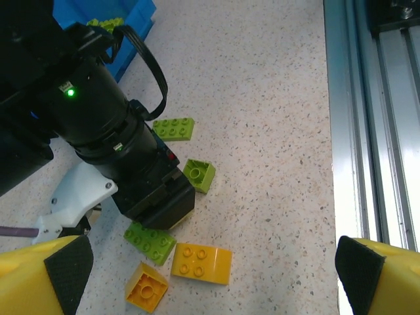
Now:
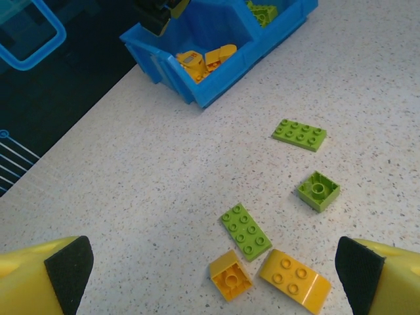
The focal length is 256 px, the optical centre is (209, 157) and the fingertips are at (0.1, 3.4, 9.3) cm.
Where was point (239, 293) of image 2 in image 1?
[159, 299]
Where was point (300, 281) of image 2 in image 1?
[201, 261]
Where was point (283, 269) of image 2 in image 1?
[186, 258]
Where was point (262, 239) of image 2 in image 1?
[164, 239]
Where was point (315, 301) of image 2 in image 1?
[222, 272]
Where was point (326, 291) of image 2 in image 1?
[229, 259]
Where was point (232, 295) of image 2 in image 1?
[154, 305]
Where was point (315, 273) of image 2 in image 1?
[215, 248]
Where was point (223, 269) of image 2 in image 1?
[135, 284]
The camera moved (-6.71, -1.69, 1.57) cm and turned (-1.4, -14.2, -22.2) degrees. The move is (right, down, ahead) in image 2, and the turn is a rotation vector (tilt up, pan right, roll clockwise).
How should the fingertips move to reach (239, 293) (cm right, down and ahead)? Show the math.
Match in image 1: (159, 299)
Lens distortion: small
Without the rotation = (159, 299) rotated by (1.4, 14.2, 22.2) degrees = (176, 270)
Disparity in x = 176 - 239 = -63 px
Pixels from centre = 176 - 209 = -33 px
Depth = (focal length × move right - pixels from centre × move ahead) / disparity = (256 × (-6.71) - (-33) × 1.57) / (-63) = (-1717.76 - (-51.81)) / (-63) = -1665.95 / (-63) = 26.4 cm
Right of the camera = (x - centre x) × depth / focal length = (239 - 209) × 26.4 / 256 = 3.1 cm
Down from the camera = (y - centre y) × depth / focal length = (293 - 157) × 26.4 / 256 = 14.0 cm
From the fingertips = (right, down, depth) - fingertips = (3.1, 14.0, 26.4) - (0.1, 3.4, 9.3) = (3.0, 10.6, 17.1) cm
Is that point where the fingertips would close? no
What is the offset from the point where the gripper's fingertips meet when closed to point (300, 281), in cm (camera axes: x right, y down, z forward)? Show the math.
Match in image 1: (201, 261)
Lens distortion: small
Without the rotation = (201, 261) rotated by (1.4, 14.2, 22.2) degrees = (226, 256)
Disparity in x = 226 - 300 = -74 px
Pixels from centre = 226 - 209 = 17 px
Depth = (focal length × move right - pixels from centre × move ahead) / disparity = (256 × (-6.71) - 17 × 1.57) / (-74) = (-1717.76 - 26.69) / (-74) = -1744.45 / (-74) = 23.6 cm
Right of the camera ≈ 8.4 cm
Down from the camera ≈ 11.6 cm
From the fingertips = (right, down, depth) - fingertips = (8.4, 11.6, 23.6) - (0.1, 3.4, 9.3) = (8.3, 8.2, 14.3) cm
Is that point where the fingertips would close? no
